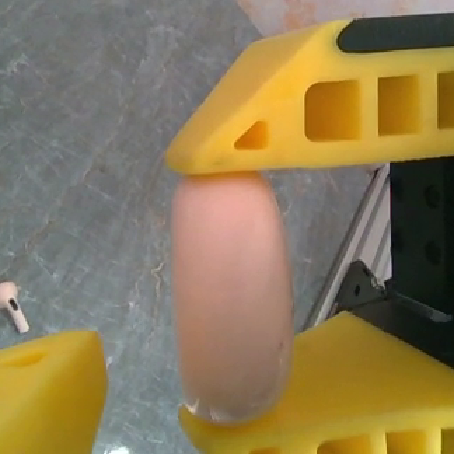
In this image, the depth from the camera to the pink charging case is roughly 0.09 m.
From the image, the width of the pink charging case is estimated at 0.02 m.
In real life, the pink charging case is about 0.04 m long.
